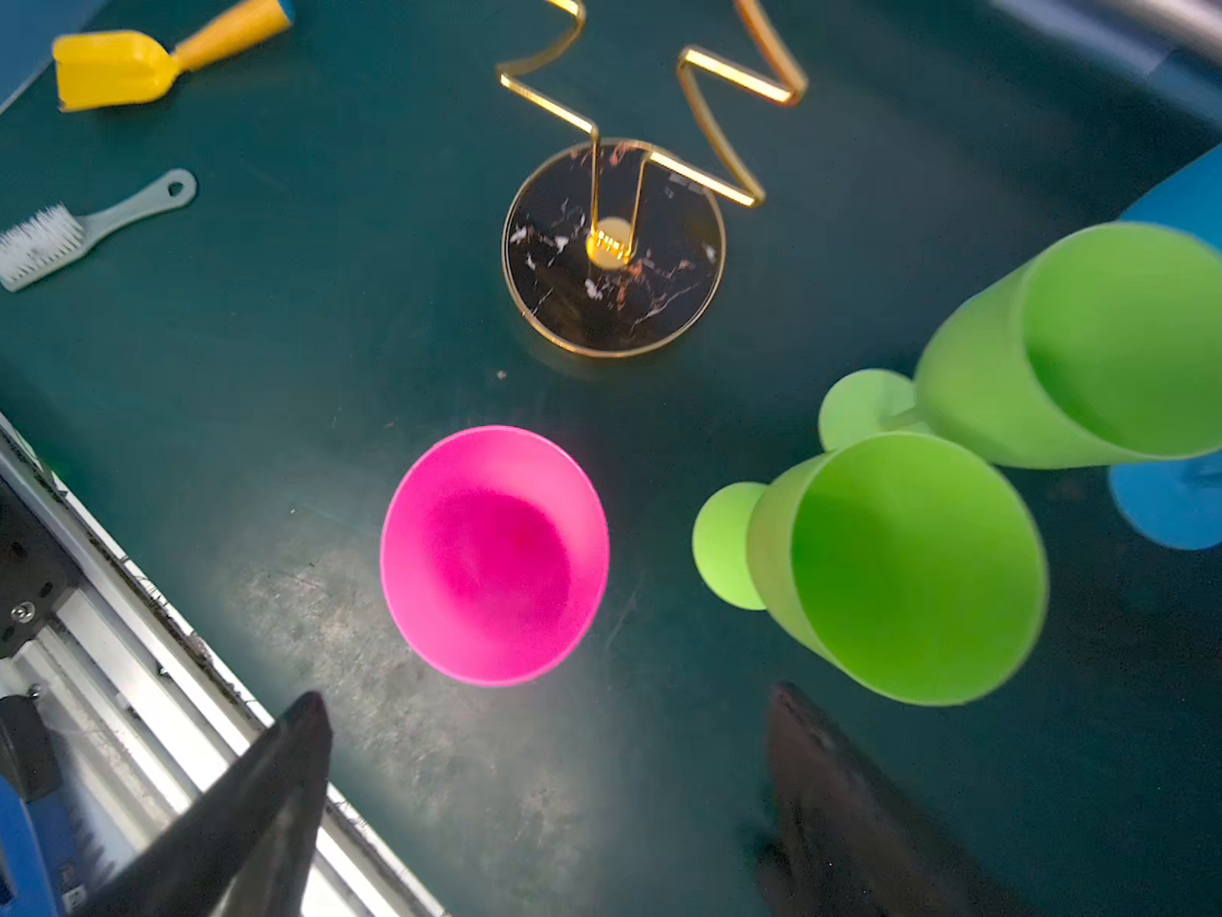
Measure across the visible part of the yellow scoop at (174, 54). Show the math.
Physical span ≈ 18.3 cm
Edge pixels: (56, 78), (274, 35)
Apparent span = √((274 − 56)² + (78 − 35)²) = 222 px
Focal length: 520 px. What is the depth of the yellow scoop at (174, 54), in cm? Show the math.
Distance from the camera = focal length × physical span / apparent span = 520 × 18.3 / 222 = 42.9 cm
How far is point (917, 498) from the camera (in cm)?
21.2
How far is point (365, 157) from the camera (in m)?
0.418
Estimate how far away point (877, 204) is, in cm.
37.8
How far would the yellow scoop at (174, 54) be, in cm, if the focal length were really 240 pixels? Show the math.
Distance from the camera = focal length × physical span / apparent span = 240 × 18.3 / 222 = 19.8 cm
